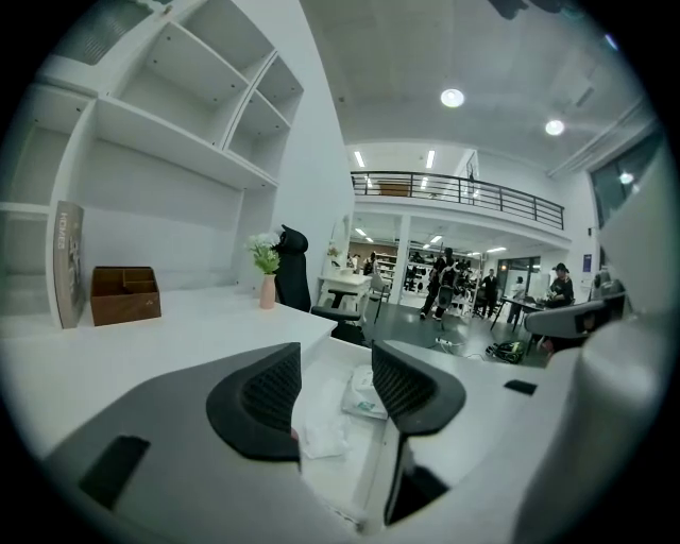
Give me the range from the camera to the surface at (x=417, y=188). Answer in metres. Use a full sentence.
The distance between the lens and the surface at (x=417, y=188) is 3.876 metres.
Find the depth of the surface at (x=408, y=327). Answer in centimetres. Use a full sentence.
Along the camera's viewing axis, the surface at (x=408, y=327) is 255.9 centimetres out.
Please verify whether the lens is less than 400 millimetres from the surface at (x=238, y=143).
No
